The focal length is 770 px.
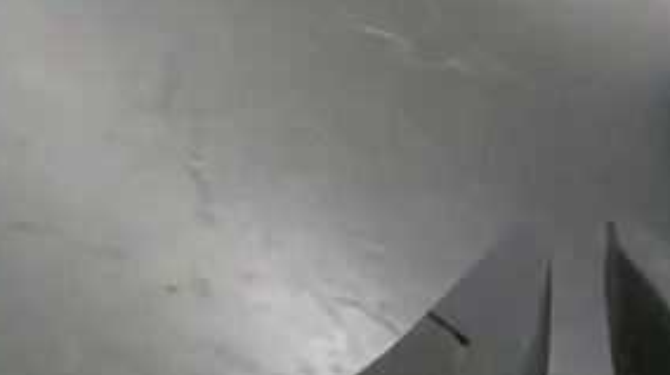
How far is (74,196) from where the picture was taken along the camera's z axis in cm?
29.2

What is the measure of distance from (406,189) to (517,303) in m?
0.23

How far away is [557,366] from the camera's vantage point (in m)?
0.27

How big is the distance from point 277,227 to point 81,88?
9.3 centimetres

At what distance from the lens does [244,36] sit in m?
0.33

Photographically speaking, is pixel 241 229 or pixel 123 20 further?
pixel 123 20

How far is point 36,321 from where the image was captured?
0.885 feet

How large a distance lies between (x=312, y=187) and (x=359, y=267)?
37 mm

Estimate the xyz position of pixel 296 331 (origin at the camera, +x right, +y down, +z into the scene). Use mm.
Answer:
(-11, 48, 273)

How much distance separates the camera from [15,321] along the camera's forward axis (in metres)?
0.27

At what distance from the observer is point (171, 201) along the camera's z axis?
293 millimetres

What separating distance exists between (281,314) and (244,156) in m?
0.07

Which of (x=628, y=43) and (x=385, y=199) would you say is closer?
(x=385, y=199)

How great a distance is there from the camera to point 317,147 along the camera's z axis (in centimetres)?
31.0

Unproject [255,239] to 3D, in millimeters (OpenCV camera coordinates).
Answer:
(-26, 18, 289)

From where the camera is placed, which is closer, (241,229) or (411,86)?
(241,229)

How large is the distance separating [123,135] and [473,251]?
0.14 metres

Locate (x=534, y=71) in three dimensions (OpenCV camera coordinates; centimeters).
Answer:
(9.1, -5.3, 33.9)

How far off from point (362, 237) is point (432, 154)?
0.05 meters

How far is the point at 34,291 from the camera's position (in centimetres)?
27.4

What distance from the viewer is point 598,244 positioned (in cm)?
29.7
